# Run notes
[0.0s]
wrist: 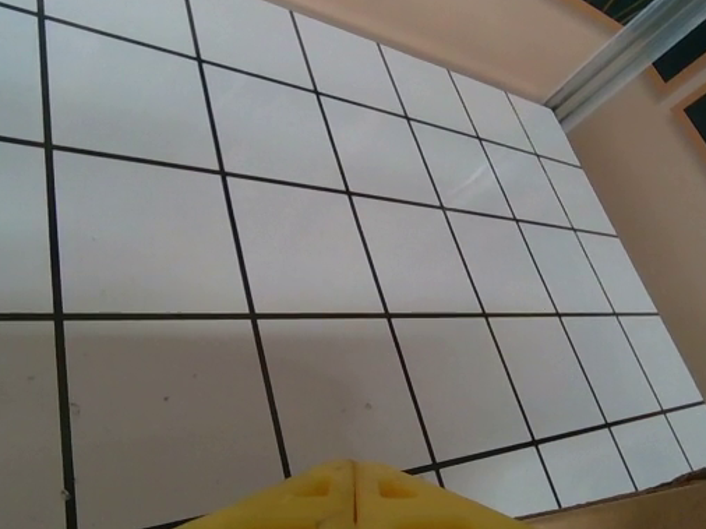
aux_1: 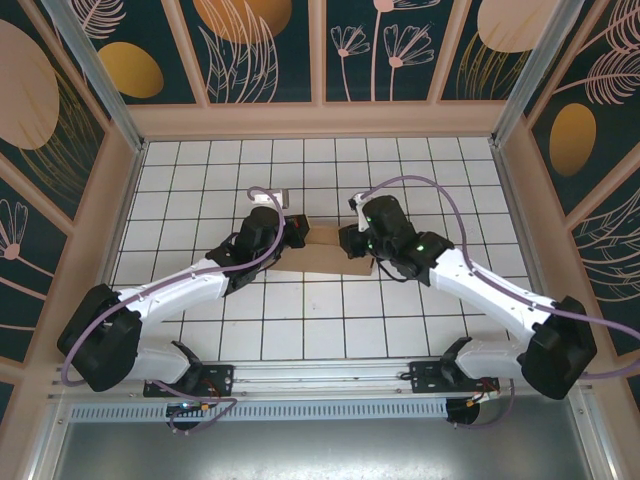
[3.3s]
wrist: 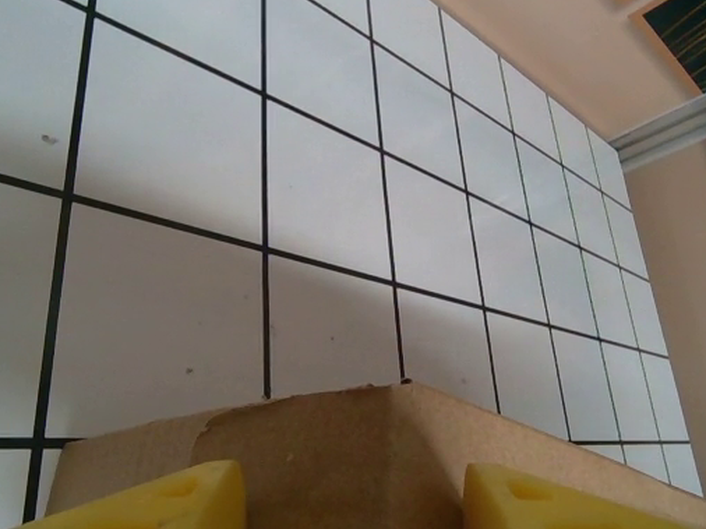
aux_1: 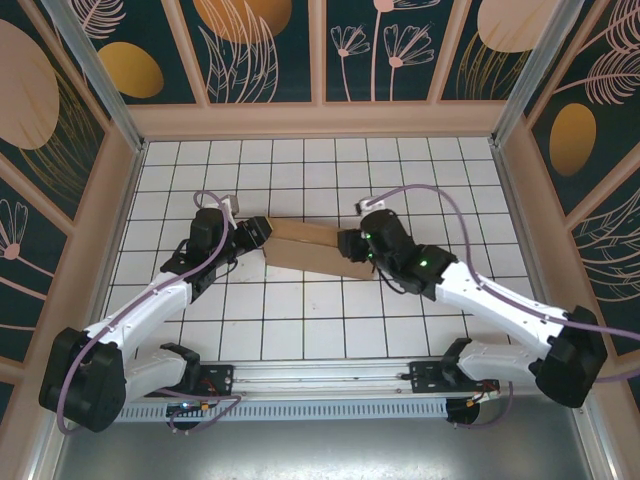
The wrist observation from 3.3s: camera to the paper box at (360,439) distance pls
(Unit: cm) 8.8
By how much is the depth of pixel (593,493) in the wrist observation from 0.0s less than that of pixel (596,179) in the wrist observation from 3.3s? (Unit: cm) 29.9
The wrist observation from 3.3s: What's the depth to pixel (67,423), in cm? 20.1
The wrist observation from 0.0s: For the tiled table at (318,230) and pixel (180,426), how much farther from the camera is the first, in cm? 11.8
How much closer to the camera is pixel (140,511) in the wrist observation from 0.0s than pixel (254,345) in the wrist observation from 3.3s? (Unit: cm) 4.4
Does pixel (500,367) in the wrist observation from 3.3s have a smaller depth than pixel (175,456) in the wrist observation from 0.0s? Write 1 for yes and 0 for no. 0
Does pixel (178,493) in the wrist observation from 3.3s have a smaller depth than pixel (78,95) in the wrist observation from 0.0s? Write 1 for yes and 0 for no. 1
